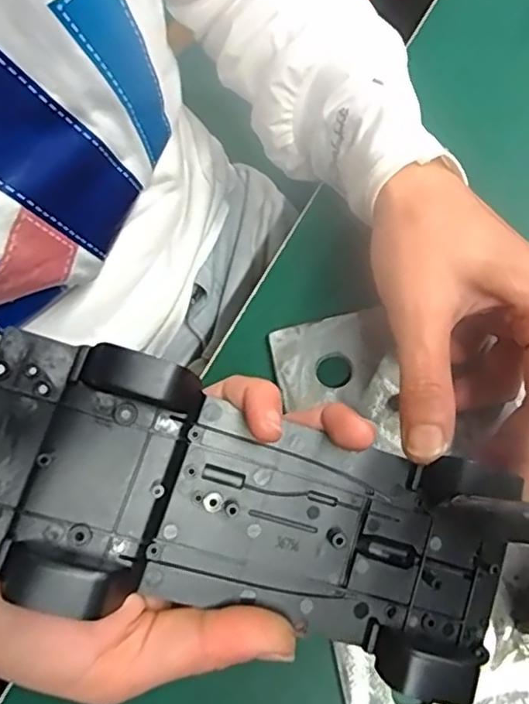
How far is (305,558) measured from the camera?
0.710 feet

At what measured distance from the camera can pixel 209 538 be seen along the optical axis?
21.1 centimetres

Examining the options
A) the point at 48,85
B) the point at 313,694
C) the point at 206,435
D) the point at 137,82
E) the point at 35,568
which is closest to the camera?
the point at 35,568

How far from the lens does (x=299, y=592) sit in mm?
215

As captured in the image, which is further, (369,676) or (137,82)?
(137,82)

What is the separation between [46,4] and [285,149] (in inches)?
5.65

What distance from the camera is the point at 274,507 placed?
21.6 centimetres

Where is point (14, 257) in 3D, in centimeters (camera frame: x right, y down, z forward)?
(-10.7, -4.2, 27.2)

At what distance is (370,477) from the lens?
0.22 meters

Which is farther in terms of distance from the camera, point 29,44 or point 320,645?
point 320,645

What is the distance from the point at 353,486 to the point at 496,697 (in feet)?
0.38

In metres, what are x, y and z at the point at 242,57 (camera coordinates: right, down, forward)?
(-0.012, -0.171, 0.341)

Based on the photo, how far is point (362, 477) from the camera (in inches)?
8.70

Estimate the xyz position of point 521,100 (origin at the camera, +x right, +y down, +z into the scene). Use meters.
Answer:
(0.166, -0.163, 0.359)

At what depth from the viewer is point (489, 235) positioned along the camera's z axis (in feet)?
0.75

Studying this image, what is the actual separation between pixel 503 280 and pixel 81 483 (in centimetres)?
16.7

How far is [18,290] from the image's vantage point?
29.1 centimetres

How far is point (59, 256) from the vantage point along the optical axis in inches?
11.63

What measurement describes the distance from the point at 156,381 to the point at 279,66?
0.19 metres

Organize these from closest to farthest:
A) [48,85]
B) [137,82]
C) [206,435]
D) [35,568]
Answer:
[35,568] → [206,435] → [48,85] → [137,82]

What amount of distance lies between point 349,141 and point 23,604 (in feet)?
0.73

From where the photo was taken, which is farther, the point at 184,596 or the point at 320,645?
the point at 320,645

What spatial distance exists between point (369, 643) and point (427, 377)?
97 millimetres
